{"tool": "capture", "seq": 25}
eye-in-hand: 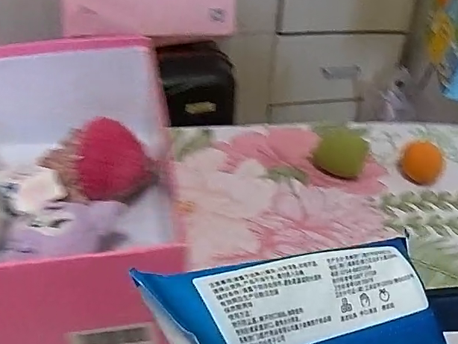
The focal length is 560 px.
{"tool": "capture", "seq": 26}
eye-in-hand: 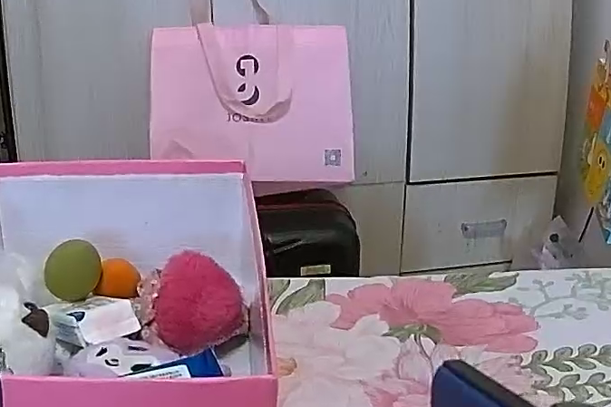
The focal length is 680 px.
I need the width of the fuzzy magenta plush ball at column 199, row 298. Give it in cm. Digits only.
6.3

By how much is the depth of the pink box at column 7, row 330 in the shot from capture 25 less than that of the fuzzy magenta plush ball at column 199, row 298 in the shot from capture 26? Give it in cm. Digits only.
16.0

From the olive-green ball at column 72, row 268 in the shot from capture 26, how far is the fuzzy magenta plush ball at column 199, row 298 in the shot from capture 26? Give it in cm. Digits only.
9.8

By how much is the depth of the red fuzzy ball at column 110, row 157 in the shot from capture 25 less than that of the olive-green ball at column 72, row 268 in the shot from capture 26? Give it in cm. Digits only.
6.5

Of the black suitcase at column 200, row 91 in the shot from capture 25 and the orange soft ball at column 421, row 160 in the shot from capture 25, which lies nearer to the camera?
orange soft ball

